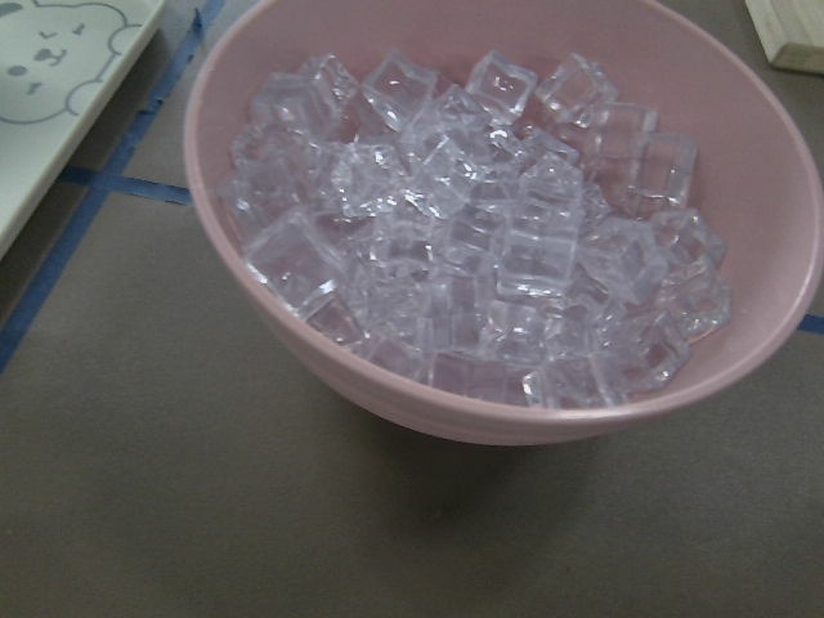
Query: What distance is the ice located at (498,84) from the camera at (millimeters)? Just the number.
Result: 256
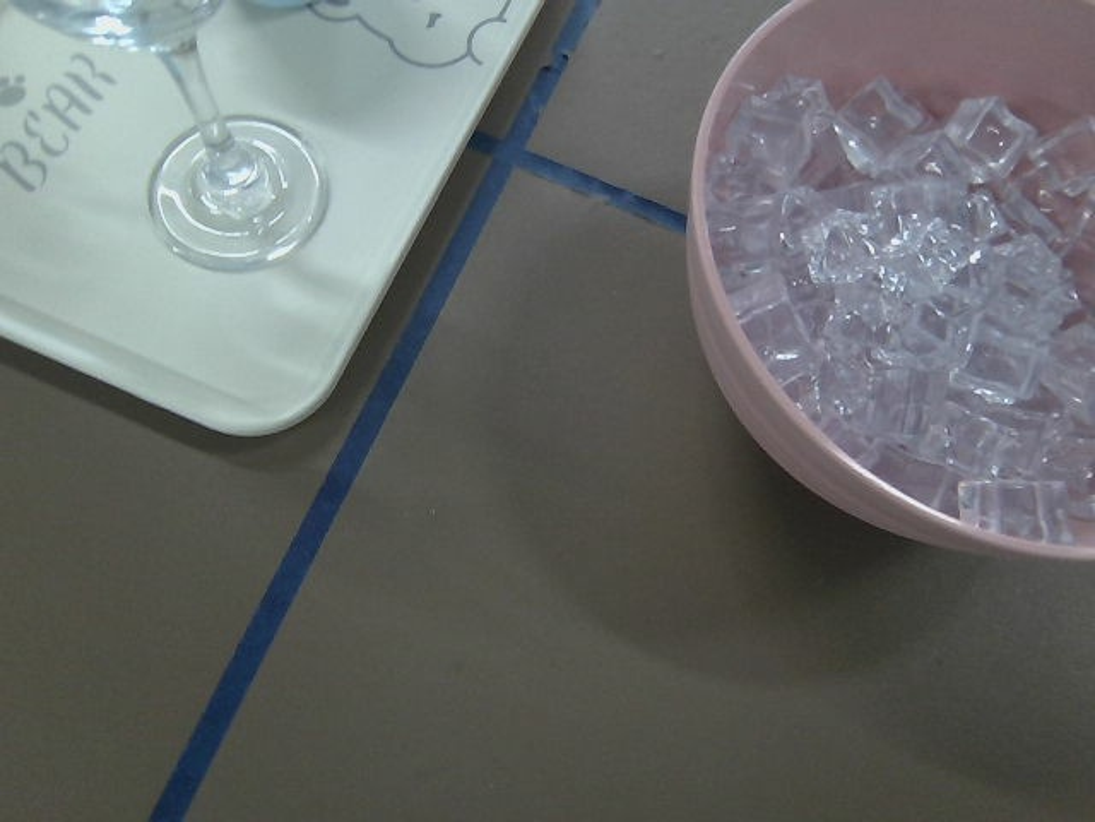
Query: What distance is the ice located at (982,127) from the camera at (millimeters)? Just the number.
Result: 291
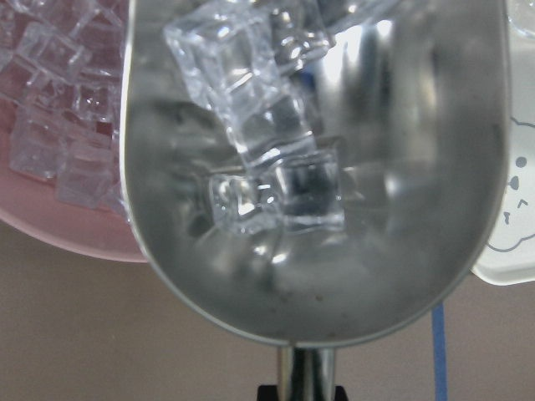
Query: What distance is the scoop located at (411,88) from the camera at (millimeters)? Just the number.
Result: 122
